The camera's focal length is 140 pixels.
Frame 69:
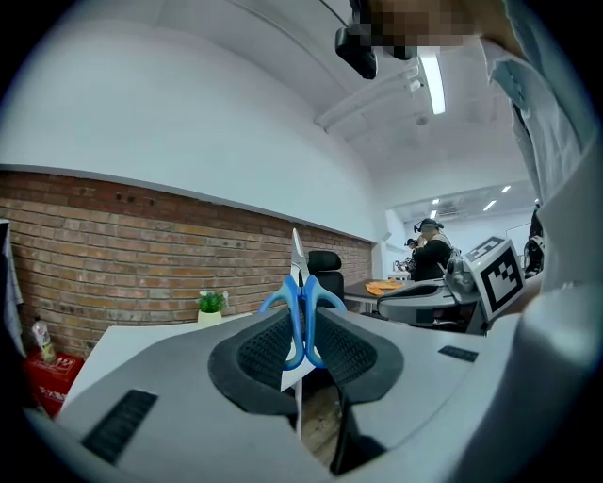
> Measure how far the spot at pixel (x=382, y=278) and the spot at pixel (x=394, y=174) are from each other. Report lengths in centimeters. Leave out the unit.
224.3
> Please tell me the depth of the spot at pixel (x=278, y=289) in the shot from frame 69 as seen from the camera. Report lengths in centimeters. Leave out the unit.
107.4
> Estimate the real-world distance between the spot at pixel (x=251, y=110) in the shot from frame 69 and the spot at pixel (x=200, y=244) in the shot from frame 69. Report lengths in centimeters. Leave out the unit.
112.0
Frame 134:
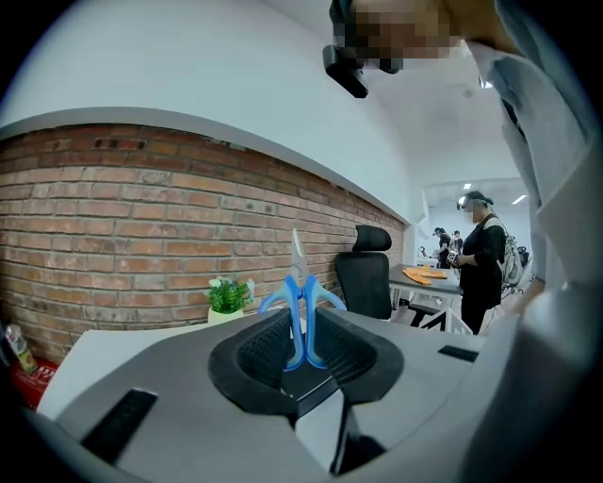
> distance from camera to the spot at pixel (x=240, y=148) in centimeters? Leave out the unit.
52.9
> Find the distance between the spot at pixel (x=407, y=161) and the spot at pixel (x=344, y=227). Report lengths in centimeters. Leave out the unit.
258.7
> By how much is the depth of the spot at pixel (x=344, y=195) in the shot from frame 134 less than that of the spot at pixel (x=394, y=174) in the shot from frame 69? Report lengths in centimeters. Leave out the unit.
164.0
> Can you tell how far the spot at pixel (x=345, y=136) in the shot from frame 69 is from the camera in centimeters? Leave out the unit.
225.6
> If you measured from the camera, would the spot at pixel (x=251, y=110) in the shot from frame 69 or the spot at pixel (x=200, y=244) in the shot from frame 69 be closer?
spot at pixel (x=200, y=244) in the shot from frame 69
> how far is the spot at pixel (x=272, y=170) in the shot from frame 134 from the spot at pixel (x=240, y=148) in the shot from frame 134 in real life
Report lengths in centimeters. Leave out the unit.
17.6
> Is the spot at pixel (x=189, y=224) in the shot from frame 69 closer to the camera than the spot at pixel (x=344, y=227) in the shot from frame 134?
yes
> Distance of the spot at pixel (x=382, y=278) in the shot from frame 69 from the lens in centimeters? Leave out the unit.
250.1
